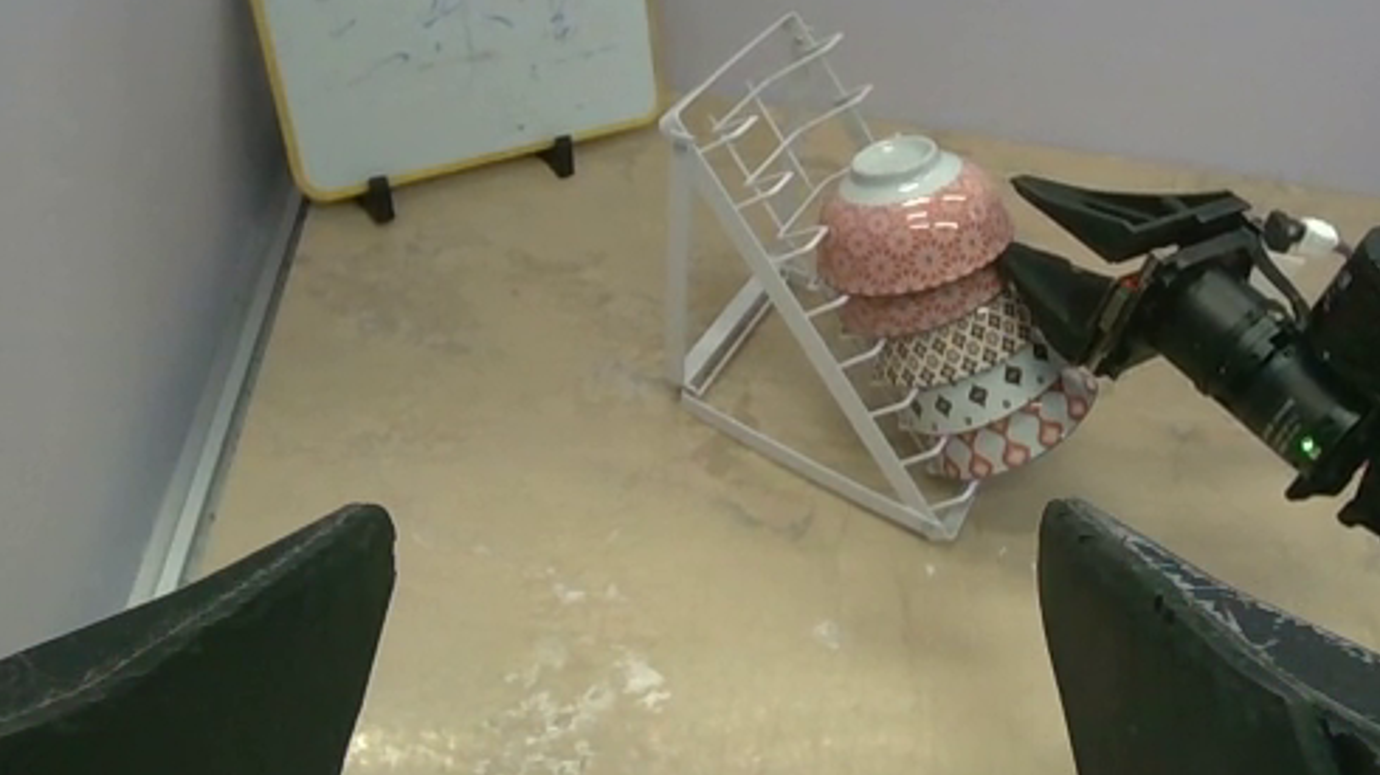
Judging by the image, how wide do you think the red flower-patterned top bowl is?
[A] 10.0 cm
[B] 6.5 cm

[A] 10.0 cm

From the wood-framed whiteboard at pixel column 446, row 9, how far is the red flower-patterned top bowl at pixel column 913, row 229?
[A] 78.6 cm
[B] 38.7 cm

[B] 38.7 cm

